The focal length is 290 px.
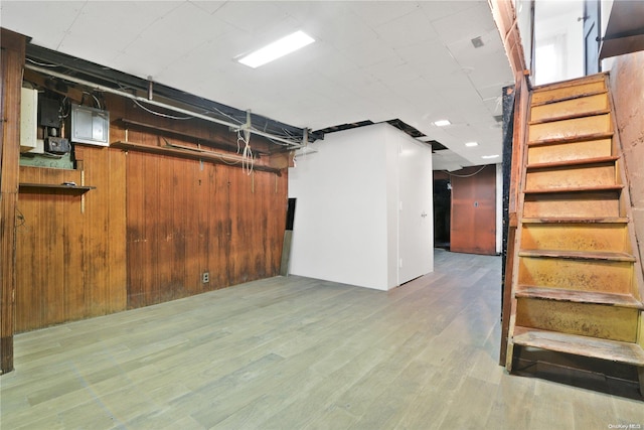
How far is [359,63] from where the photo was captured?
249 centimetres

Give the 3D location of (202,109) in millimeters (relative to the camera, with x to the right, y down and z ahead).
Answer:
(-1456, -1290, 3520)

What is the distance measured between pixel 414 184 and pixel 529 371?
3481mm

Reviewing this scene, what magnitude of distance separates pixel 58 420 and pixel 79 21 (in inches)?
96.4

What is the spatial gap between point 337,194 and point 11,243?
3.71 metres

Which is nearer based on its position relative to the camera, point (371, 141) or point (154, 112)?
point (154, 112)

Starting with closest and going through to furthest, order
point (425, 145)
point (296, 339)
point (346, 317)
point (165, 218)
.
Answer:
1. point (296, 339)
2. point (346, 317)
3. point (165, 218)
4. point (425, 145)

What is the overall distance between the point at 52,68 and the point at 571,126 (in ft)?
15.8

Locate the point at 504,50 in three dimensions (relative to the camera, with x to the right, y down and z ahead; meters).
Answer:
(1.45, -1.30, 2.29)

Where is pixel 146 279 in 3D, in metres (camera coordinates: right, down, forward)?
(-2.15, 0.79, 3.54)

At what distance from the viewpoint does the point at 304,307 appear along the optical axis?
11.3 ft

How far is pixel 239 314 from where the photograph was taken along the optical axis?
321 cm

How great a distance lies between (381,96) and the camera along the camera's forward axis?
10.4 ft

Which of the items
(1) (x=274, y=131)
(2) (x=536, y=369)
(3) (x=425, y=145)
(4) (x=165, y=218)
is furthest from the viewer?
(3) (x=425, y=145)

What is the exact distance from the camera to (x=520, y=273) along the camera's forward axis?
2201mm

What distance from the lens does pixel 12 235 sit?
2.04m

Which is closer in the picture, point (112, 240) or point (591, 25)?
point (112, 240)

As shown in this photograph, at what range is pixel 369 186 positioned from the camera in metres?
4.40

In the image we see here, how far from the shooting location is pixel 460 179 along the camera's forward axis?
8.32m

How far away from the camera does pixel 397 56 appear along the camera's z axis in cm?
238

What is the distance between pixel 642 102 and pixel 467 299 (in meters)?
2.63

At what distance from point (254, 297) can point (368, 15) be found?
11.0 feet

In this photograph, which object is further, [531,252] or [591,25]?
[591,25]
